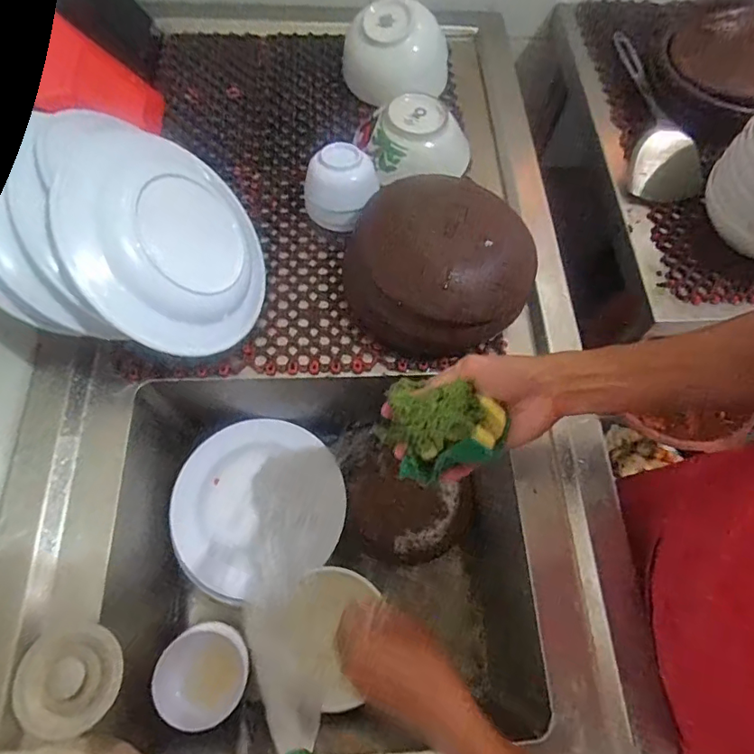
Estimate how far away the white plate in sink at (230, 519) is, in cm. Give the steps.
Endpoints: (240, 421), (240, 606)
Real size ≈ 24.8 cm
Size in pixels = 606 − 421 = 185 px
Focal length ≈ 510 px
Distance from the camera = focal length × real size / size in pixels = 510 × 24.8 / 185 = 68.4 cm
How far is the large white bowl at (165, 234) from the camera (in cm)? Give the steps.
Endpoints: (47, 131), (249, 334)
Real size ≈ 28.1 cm
Size in pixels = √((249 − 47)² + (334 − 131)²) = 286 px
Distance from the camera = focal length × real size / size in pixels = 510 × 28.1 / 286 = 50.1 cm
